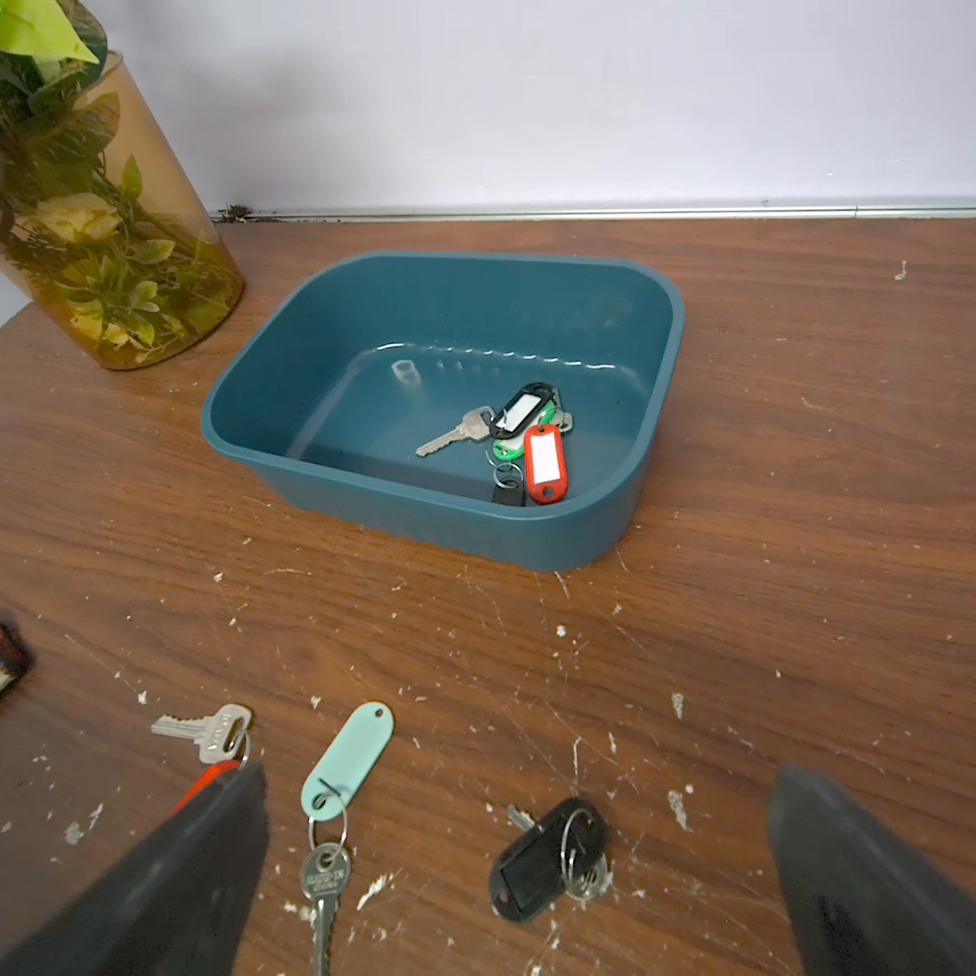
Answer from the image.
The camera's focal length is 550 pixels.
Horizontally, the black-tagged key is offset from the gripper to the right.
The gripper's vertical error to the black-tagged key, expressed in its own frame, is 12.2 cm down.
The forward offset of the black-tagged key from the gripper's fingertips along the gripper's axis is 6.3 cm.
